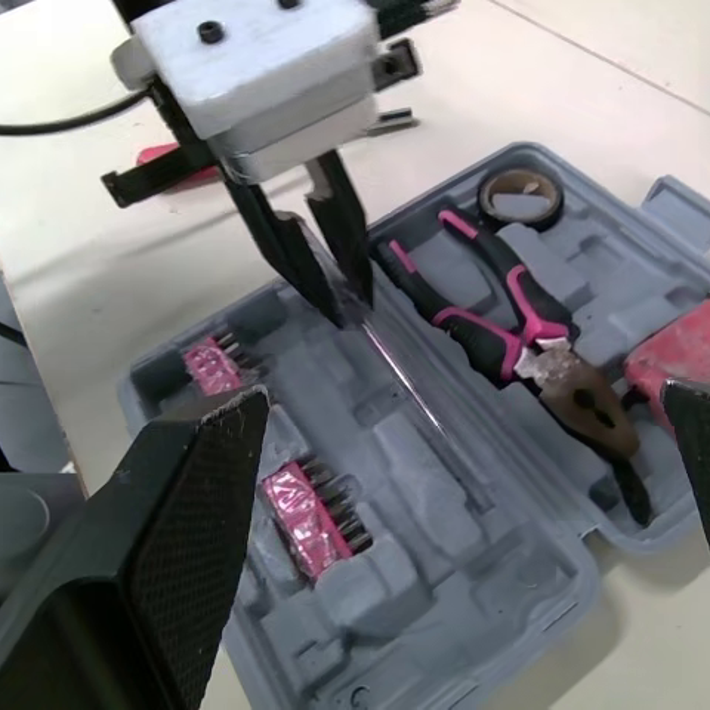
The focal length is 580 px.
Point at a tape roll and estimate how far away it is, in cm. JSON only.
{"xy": [514, 195], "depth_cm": 31.2}
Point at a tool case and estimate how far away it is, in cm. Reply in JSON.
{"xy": [471, 488], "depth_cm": 22.5}
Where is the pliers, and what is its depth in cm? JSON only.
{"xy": [534, 354], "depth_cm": 25.2}
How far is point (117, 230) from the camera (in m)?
0.359
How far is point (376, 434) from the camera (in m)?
0.244
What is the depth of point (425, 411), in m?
0.245
